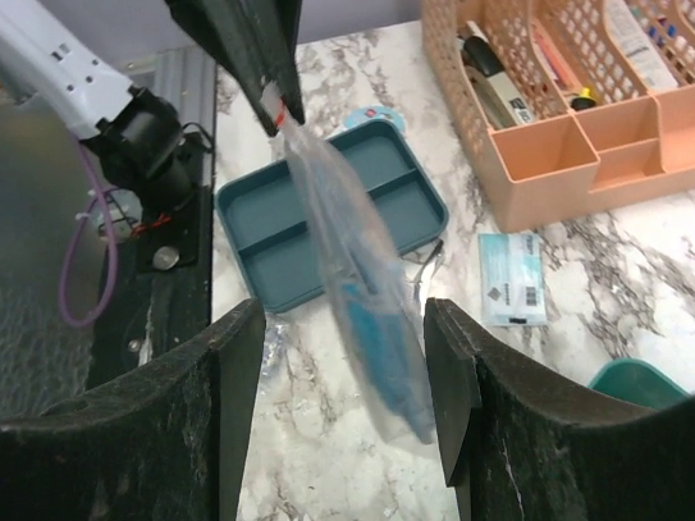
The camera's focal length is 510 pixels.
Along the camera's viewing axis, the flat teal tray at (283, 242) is 54.5 centimeters out.
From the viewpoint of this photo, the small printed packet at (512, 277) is 48.8 centimeters away.
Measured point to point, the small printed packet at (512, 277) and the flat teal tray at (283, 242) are 24.0 centimeters apart.
